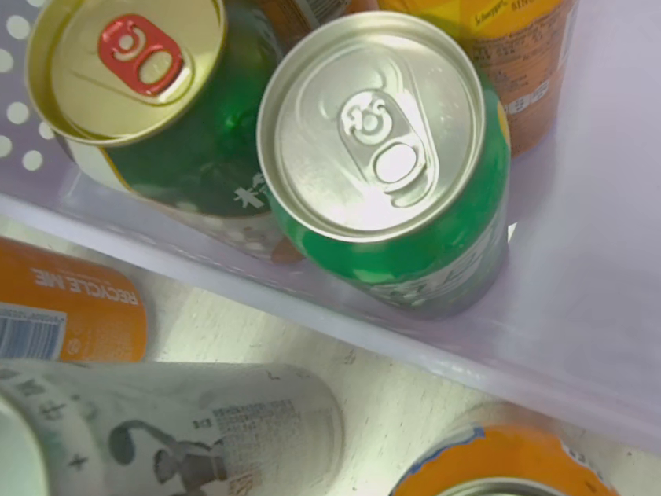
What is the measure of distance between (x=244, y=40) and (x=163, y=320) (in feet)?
0.472

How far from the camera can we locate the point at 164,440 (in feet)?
0.391

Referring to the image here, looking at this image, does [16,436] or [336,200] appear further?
[336,200]

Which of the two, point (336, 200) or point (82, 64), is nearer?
point (336, 200)

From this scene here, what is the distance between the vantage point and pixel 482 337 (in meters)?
0.212

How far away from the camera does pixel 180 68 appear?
142mm

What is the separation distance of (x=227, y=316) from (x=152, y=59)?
12.7 cm

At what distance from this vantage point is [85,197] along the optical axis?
0.906 ft

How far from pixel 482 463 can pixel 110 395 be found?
0.076 m

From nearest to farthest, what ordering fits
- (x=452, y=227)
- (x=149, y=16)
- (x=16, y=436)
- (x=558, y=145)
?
(x=16, y=436)
(x=452, y=227)
(x=149, y=16)
(x=558, y=145)

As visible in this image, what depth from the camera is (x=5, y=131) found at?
261 mm

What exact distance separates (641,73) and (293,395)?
0.196 metres

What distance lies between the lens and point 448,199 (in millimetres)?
115

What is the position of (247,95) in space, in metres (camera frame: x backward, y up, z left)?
(-0.145, 0.038, 0.020)

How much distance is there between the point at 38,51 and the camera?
15.4 centimetres

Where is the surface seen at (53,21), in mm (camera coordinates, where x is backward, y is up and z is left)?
(-155, 58, 73)

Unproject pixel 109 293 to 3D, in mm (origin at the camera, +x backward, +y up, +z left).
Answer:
(-228, -16, 83)

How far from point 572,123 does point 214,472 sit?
18.9cm

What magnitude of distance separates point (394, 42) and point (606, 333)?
0.145 m

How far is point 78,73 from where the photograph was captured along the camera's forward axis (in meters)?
0.151

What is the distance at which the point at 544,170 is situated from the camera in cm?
21.9

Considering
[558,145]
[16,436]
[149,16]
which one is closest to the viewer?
[16,436]
